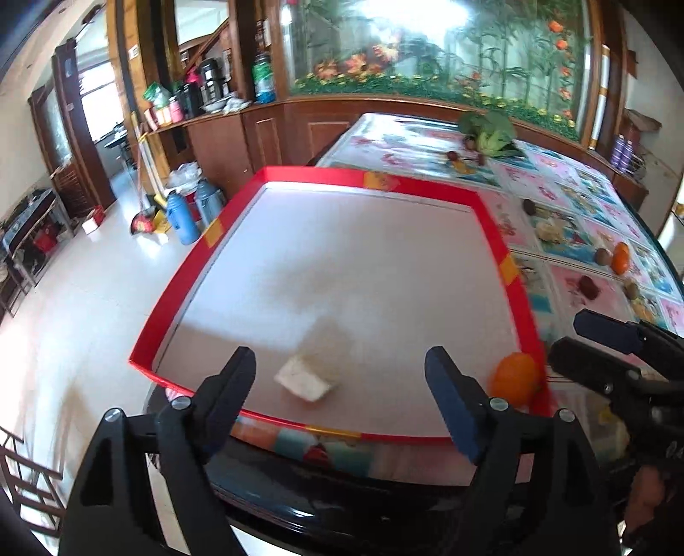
distance camera to the surface at (531,247): 24.1 cm
greater camera distance (the surface at (200,158), the surface at (293,289)): The surface at (200,158)
the surface at (248,364)/the surface at (216,152) closer to camera: The surface at (248,364)
which nearer the surface at (443,102) vs the surface at (438,381): The surface at (438,381)
